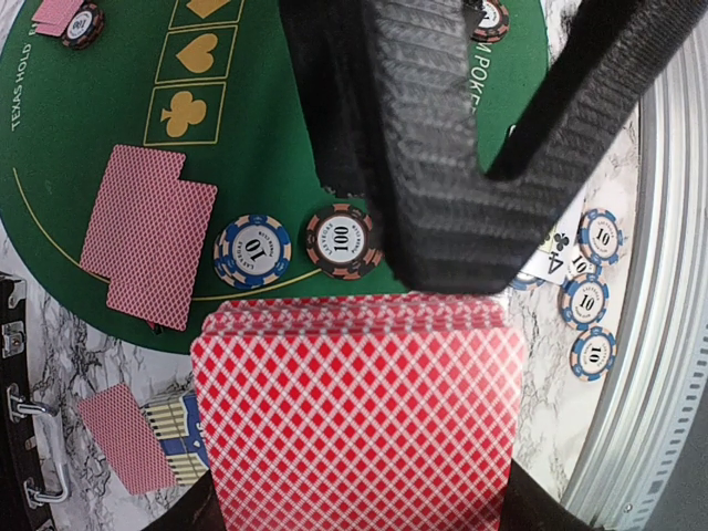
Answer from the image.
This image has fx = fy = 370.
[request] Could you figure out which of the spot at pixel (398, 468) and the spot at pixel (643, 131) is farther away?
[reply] The spot at pixel (643, 131), it's more distant.
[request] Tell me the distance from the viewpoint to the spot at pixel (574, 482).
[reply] Close to 9.2 in.
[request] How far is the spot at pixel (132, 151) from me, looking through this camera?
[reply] About 8.2 in.
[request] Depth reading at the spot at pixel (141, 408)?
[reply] It's about 8.8 in away.
